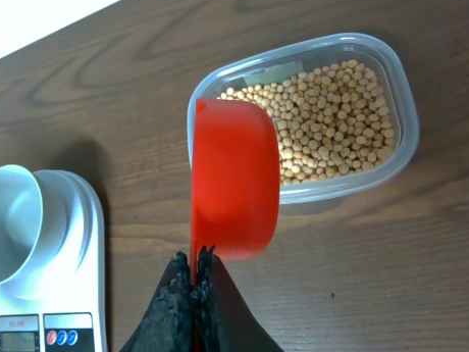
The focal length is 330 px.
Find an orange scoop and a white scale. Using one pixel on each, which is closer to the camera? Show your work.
Orange scoop: pixel (235, 200), depth ≈ 10.1 cm
White scale: pixel (49, 302), depth ≈ 35.3 cm
Depths: 10.1 < 35.3
Closer to the camera: orange scoop
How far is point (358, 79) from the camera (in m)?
0.248
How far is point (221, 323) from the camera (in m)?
0.060
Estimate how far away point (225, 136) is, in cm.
10.7
